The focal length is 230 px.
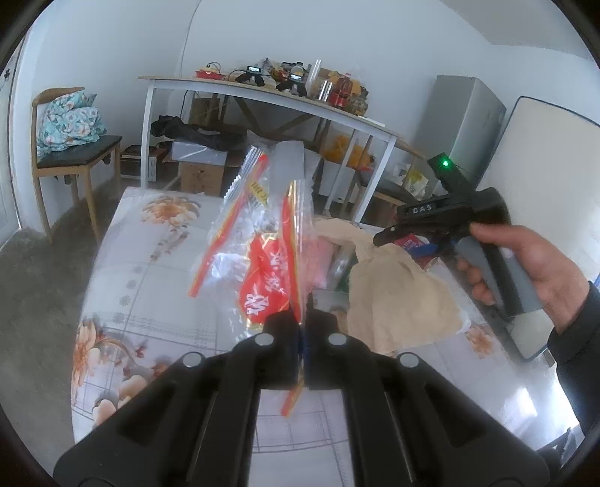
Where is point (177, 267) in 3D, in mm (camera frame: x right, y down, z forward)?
(-153, 33, 255)

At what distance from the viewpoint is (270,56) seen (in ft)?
5.046

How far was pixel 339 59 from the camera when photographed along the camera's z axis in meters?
1.585

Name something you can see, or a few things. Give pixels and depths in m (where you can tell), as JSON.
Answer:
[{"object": "clear plastic bag", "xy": [258, 239]}, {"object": "flowered table", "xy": [157, 284], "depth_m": 0.223}]

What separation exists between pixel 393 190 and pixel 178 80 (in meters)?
1.201

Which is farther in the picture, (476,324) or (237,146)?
(237,146)

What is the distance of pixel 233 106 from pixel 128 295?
1.940 meters

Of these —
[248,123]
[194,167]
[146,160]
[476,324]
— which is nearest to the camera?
[476,324]

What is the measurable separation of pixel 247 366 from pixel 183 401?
25 mm

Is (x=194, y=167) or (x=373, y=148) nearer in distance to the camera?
(x=194, y=167)

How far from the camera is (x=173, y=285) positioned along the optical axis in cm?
23.1

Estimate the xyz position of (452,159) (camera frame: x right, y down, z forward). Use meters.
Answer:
(1.324, -0.712, 1.613)

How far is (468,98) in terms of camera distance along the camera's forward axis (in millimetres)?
1309

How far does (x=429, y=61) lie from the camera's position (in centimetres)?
155.7

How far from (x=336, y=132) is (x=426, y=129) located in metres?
0.947

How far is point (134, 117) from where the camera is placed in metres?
1.245

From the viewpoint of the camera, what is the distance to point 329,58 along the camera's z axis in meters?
1.579

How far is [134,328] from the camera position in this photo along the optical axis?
0.170 meters
